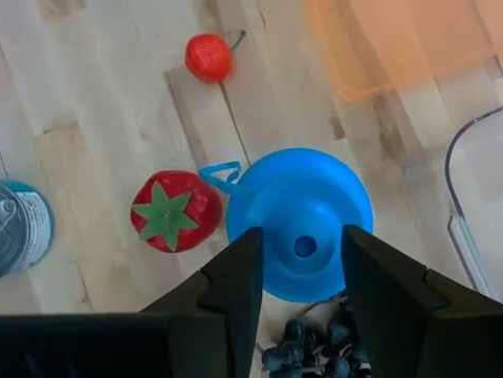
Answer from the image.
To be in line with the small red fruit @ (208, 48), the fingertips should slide 6.5 centimeters to the left.
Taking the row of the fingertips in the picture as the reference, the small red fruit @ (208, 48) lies above it.
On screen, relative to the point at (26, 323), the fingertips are higher.
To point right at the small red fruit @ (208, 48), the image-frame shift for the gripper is up.
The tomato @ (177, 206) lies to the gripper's left.
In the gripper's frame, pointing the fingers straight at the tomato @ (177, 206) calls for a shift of 8.1 centimeters to the left and 4.1 centimeters down.
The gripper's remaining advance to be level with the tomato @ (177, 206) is 12.4 centimeters.
